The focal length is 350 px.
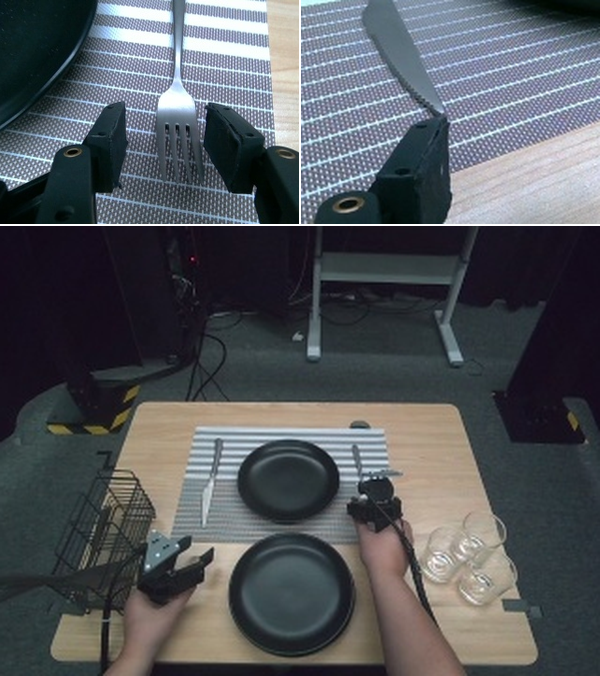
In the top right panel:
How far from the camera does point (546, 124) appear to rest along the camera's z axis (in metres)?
0.153

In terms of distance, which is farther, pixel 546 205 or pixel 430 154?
pixel 546 205

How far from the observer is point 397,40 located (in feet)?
0.648

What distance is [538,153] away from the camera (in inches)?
5.58

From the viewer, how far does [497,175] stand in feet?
0.445

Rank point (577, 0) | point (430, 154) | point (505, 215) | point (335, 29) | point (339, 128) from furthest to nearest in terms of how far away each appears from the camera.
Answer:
point (335, 29), point (577, 0), point (339, 128), point (505, 215), point (430, 154)

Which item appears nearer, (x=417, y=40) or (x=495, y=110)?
(x=495, y=110)

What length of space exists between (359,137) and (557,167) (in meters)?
0.084

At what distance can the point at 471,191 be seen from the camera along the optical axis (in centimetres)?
13.1

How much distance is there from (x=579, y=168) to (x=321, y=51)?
14.6cm

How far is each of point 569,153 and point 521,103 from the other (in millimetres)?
34

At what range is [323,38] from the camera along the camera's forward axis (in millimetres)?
203

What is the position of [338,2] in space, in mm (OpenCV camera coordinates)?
(-69, -69, 231)

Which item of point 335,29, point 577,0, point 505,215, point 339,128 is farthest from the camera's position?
point 335,29

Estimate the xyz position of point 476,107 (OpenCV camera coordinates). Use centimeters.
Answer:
(1.3, -0.2, 16.2)

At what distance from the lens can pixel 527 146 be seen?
144mm

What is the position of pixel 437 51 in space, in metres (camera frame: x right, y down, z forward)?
(-0.007, -0.033, 0.192)

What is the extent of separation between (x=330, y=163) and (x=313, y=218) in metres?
0.024

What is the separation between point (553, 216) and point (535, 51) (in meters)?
0.100

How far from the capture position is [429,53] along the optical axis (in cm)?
19.1

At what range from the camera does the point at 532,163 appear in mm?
139

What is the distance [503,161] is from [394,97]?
0.062 metres

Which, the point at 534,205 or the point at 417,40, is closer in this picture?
the point at 534,205
